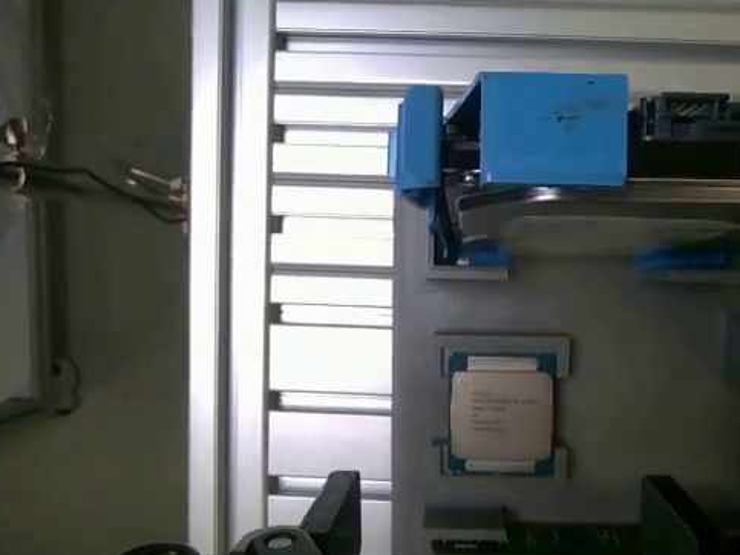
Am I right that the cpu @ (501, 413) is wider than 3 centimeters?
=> Yes.
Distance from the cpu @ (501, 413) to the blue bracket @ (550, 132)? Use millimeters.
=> 163 millimeters.
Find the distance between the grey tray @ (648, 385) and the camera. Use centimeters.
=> 26.1 centimeters.
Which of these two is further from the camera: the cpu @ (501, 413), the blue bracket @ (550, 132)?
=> The cpu.
